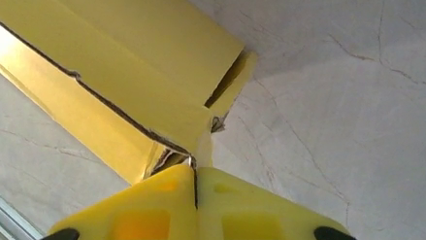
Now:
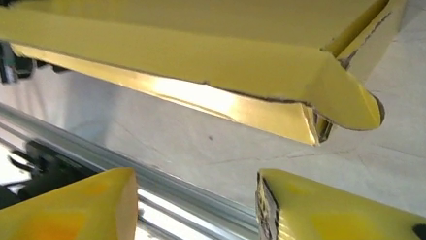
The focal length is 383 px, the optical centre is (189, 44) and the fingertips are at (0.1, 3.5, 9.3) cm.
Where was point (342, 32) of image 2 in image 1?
[216, 87]
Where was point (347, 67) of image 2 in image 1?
[219, 128]
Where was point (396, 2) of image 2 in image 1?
[249, 67]
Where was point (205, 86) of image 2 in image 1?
[68, 76]
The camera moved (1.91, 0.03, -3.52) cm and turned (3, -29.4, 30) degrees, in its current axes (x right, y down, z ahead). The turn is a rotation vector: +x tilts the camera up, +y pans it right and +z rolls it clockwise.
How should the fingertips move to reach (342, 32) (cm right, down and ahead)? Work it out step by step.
Same point in image 1: (216, 87)
Lens distortion: small
Corrected for the turn = (216, 87) rotated by (-3, 29.4, -30) degrees = (462, 36)
Disparity in x = 462 - 342 = 120 px
Pixels from centre = 462 - 189 = 273 px
Depth = (focal length × move right - pixels from centre × move ahead) / disparity = (383 × 1.91 - 273 × (-3.52)) / 120 = (731.53 - (-960.96)) / 120 = 1692.49 / 120 = 14.1 cm
Right of the camera = (x - centre x) × depth / focal length = (342 - 189) × 14.1 / 383 = 5.6 cm
Down from the camera = (y - centre y) × depth / focal length = (32 - 44) × 14.1 / 383 = -0.4 cm
Offset = (right, down, depth) - fingertips = (5.6, -0.4, 14.1) - (0.1, 3.5, 9.3) = (5.5, -3.9, 4.8) cm
Between the fingers? no
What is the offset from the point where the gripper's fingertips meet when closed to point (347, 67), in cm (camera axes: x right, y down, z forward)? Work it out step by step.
Same point in image 1: (219, 128)
Lens distortion: small
Corrected for the turn = (219, 128) rotated by (-3, 29.4, -30) degrees = (497, 78)
Disparity in x = 497 - 347 = 150 px
Pixels from centre = 497 - 189 = 308 px
Depth = (focal length × move right - pixels from centre × move ahead) / disparity = (383 × 1.91 - 308 × (-3.52)) / 150 = (731.53 - (-1084.16)) / 150 = 1815.69 / 150 = 12.1 cm
Right of the camera = (x - centre x) × depth / focal length = (347 - 189) × 12.1 / 383 = 5.0 cm
Down from the camera = (y - centre y) × depth / focal length = (67 - 44) × 12.1 / 383 = 0.7 cm
Offset = (right, down, depth) - fingertips = (5.0, 0.7, 12.1) - (0.1, 3.5, 9.3) = (4.9, -2.8, 2.8) cm
Between the fingers? no
